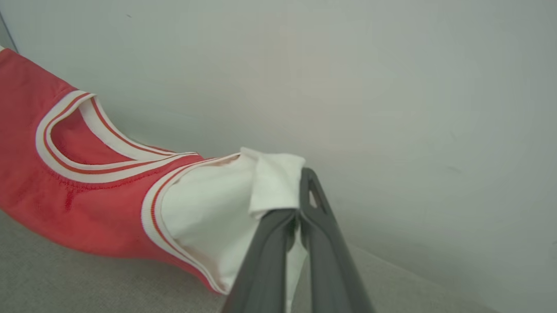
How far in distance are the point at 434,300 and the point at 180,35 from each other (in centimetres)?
56.6

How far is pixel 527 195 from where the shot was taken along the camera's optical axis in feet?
1.05

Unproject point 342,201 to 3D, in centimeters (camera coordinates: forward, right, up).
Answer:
(46.9, 12.2, -8.5)

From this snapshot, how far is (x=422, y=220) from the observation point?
1.354 ft

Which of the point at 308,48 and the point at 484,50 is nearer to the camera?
the point at 484,50

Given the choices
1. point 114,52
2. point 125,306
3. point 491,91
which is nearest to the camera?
point 125,306

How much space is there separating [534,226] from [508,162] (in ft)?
0.39

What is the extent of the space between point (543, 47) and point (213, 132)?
51.9cm

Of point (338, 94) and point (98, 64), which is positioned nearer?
point (338, 94)

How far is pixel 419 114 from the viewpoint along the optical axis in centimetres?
34.0

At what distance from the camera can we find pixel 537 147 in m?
0.29

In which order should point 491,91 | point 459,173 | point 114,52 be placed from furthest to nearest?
point 114,52 → point 459,173 → point 491,91

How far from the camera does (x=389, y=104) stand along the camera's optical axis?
35.2cm

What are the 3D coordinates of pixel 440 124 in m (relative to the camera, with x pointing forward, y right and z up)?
(0.332, 0.225, 0.045)

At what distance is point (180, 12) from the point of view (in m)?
0.44

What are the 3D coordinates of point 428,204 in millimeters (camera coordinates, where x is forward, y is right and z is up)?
(394, 247, -80)

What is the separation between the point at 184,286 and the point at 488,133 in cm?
41.3

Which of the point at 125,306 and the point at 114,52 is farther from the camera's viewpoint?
the point at 114,52

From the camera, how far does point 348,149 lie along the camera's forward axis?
415 mm

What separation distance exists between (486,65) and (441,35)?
64 mm

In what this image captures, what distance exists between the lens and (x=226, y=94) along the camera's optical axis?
47.6 cm

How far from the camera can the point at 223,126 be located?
1.693ft

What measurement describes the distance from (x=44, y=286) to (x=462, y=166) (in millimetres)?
518
